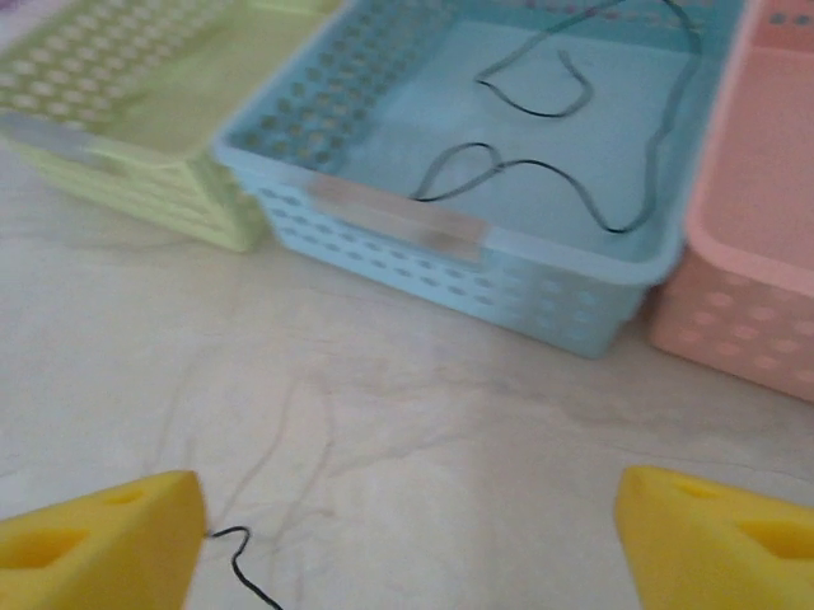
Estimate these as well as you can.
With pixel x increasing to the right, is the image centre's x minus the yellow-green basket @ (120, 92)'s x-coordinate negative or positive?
positive
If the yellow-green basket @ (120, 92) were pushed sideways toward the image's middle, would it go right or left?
right
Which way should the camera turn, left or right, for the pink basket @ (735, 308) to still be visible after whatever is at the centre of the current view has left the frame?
right
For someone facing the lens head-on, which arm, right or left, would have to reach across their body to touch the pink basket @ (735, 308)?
right
